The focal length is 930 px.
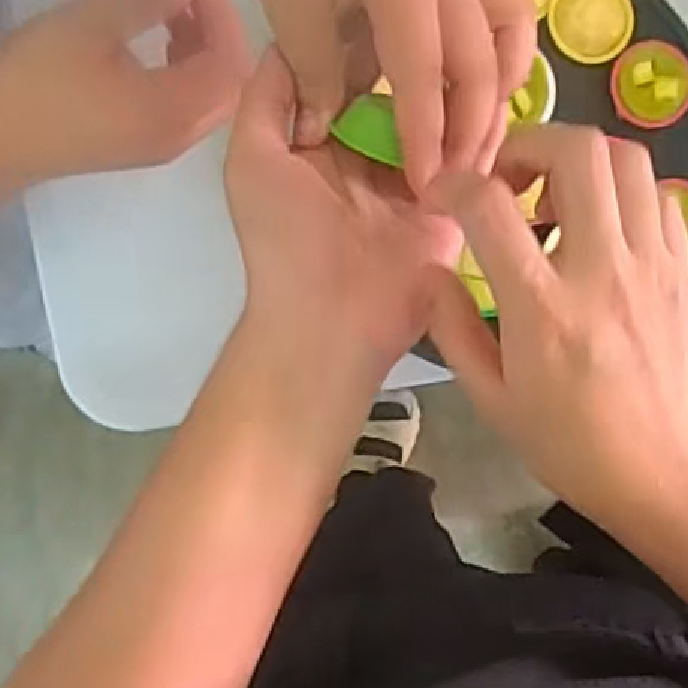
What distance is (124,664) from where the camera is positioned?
318 millimetres

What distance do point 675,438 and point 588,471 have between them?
0.108 feet

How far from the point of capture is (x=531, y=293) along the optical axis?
287 millimetres

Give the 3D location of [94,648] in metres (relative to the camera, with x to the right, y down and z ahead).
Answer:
(-0.083, 0.104, 0.323)

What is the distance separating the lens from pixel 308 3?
0.35 m

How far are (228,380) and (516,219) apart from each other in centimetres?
11.4

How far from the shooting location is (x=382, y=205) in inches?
14.55

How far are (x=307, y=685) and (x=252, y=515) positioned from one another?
356 millimetres

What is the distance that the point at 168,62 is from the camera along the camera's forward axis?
43.8cm

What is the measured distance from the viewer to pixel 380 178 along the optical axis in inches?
14.79

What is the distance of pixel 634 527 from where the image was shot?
1.002ft

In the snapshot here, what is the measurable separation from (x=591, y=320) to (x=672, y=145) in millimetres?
437

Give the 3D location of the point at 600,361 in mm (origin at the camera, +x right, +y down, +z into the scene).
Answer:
(82, 6, 290)

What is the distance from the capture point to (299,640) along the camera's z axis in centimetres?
64.6

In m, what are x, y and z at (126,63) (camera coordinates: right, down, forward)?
(-0.089, -0.118, 0.433)

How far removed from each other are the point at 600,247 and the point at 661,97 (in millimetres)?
376

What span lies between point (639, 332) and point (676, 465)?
0.05 meters

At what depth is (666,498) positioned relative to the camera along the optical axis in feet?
0.97
